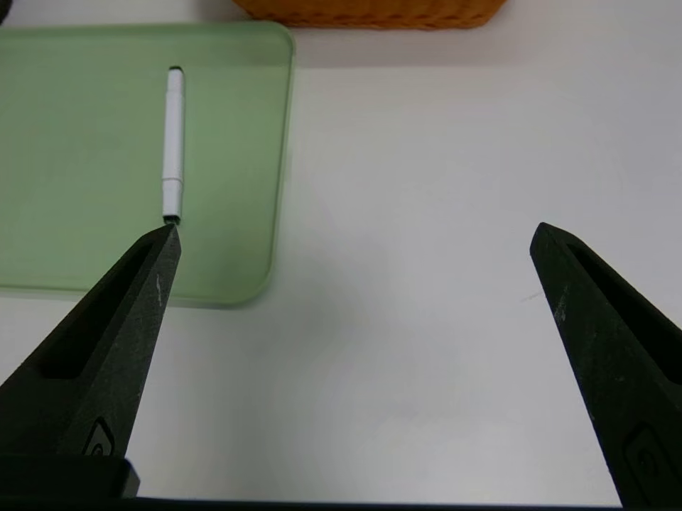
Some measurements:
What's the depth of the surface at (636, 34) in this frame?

41.9cm

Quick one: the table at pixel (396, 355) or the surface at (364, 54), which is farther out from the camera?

the surface at (364, 54)

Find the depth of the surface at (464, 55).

42.0cm

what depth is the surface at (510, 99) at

40.4cm

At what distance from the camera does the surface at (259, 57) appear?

42.8cm

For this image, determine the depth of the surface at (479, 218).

37.3cm

